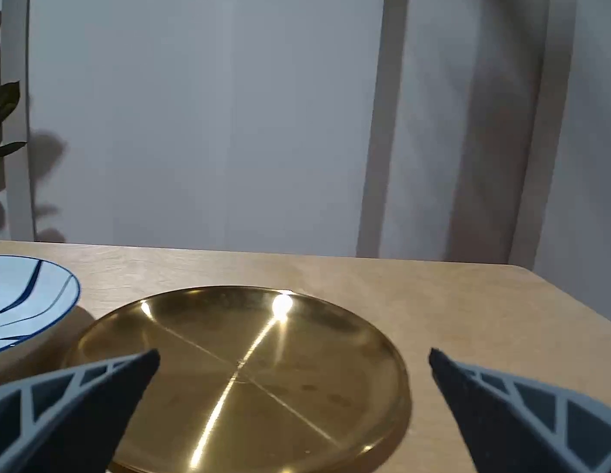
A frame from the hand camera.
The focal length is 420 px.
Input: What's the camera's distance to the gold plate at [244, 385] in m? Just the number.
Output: 0.27
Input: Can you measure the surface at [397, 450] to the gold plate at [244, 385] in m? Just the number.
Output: 0.10
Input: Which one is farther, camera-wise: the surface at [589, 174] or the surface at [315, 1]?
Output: surface at [589, 174]
